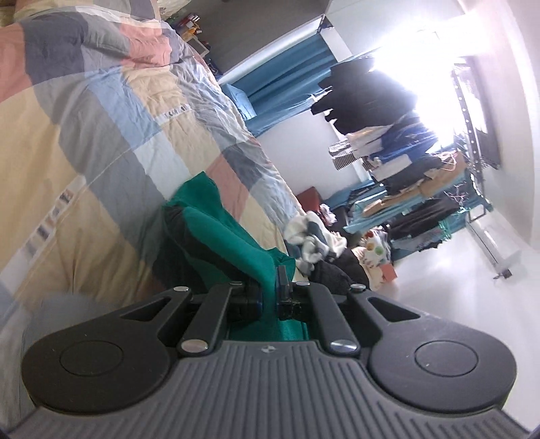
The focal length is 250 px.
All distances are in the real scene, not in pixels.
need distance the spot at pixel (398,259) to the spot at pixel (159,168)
About 272 centimeters
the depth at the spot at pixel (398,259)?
About 257 centimeters
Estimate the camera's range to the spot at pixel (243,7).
About 127 centimeters
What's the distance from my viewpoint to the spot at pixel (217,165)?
About 85 centimeters
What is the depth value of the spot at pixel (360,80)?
About 150 centimeters
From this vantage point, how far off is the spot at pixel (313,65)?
About 209 centimeters
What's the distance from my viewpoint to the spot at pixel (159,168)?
About 58 centimeters
